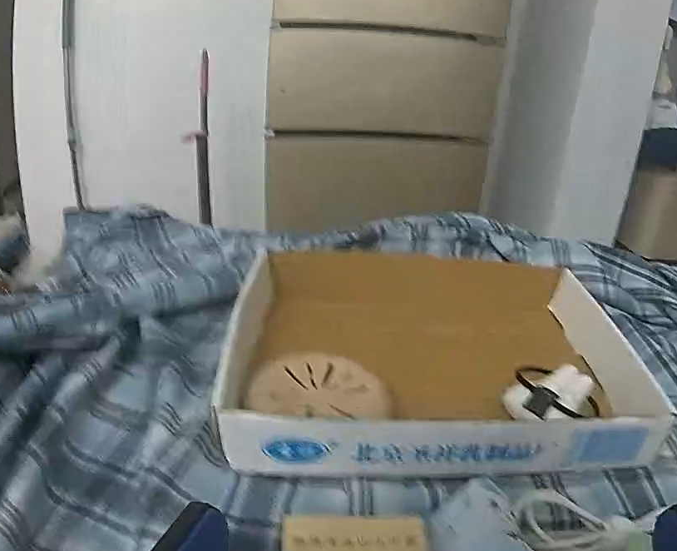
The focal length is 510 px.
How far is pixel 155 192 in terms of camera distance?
167.0 cm

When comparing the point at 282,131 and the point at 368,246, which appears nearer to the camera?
the point at 368,246

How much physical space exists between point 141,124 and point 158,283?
141.1 centimetres

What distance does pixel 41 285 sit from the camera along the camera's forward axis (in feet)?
1.277

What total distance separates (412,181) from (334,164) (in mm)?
191

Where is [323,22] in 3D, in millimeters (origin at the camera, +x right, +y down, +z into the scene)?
(-55, -557, 1030)

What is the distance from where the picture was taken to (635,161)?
130.2 cm

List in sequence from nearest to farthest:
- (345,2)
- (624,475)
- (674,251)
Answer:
(624,475), (345,2), (674,251)

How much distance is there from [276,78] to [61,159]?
953 mm

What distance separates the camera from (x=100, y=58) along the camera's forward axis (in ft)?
4.747

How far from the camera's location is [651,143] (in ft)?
4.188

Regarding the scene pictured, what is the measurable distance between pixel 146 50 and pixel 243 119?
1.358 feet

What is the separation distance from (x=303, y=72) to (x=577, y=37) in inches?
29.61

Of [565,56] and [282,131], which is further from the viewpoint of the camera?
[565,56]

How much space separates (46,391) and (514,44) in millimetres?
1720

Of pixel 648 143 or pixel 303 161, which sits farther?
pixel 648 143

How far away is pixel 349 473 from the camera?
0.236 metres

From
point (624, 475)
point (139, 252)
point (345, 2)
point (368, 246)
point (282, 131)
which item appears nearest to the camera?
point (624, 475)

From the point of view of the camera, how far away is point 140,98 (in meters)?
1.526

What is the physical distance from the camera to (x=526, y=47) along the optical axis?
1498 millimetres

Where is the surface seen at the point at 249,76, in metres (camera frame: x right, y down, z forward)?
(-0.302, -0.636, 1.537)

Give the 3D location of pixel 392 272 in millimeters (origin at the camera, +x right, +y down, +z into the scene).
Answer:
(41, -2, 391)

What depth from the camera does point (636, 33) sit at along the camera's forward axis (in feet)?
3.663
